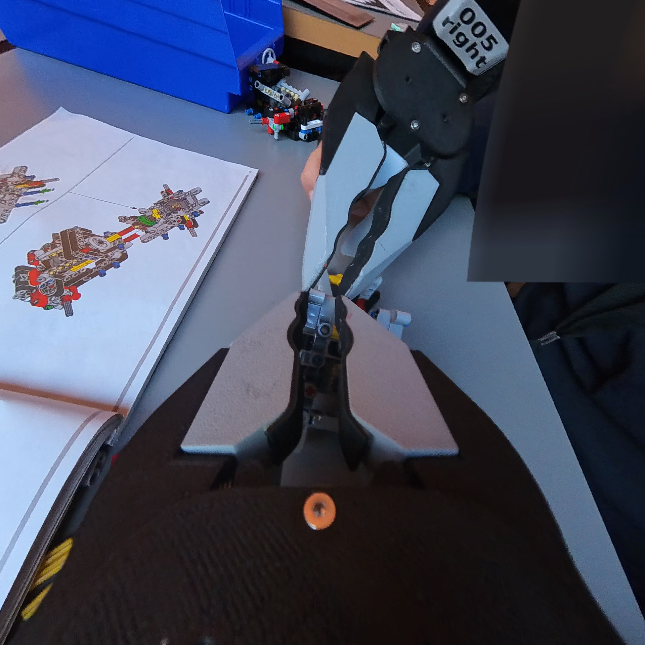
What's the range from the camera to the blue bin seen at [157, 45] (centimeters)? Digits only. 29.6
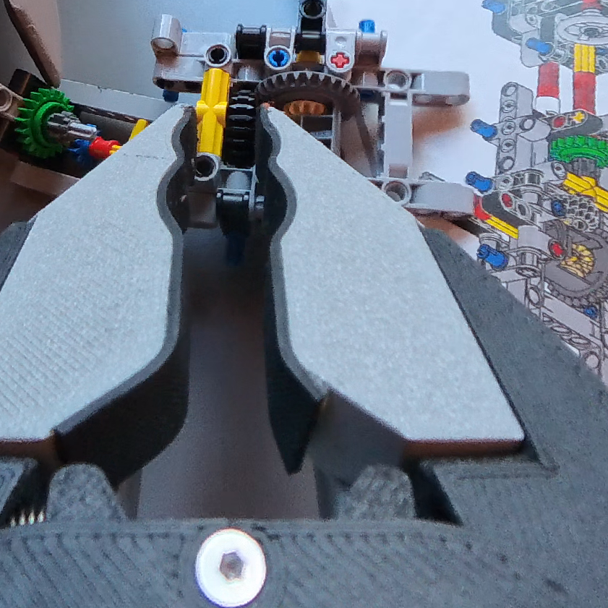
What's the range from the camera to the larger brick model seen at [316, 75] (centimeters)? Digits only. 14.2
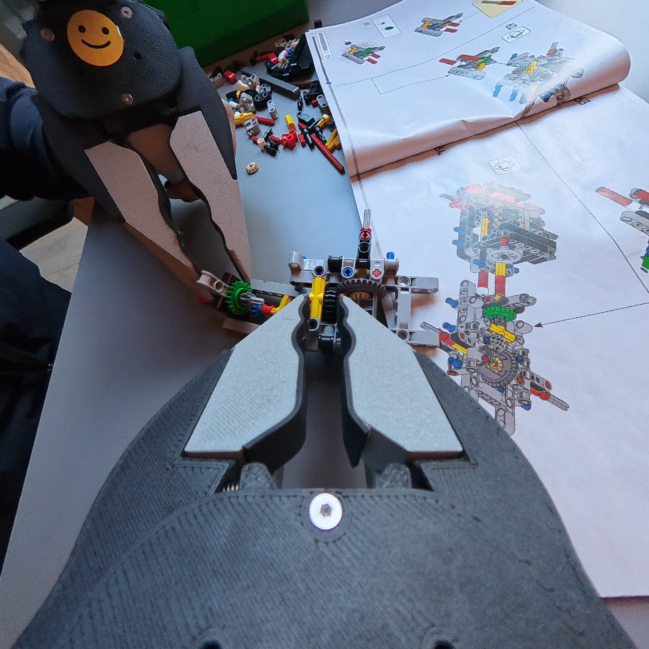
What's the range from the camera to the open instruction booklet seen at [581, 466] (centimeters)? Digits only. 11.6
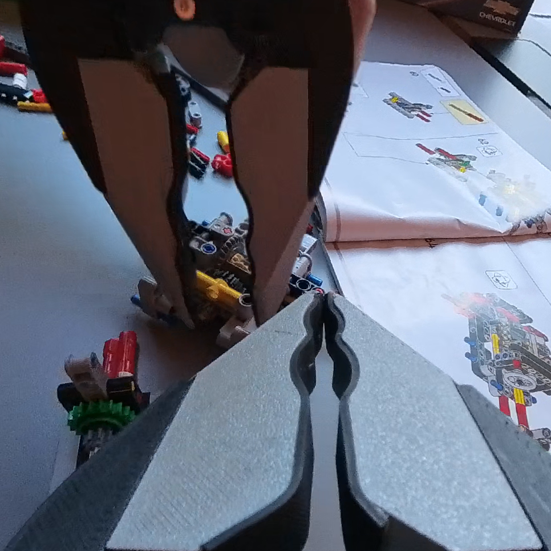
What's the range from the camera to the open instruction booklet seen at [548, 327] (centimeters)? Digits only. 24.2
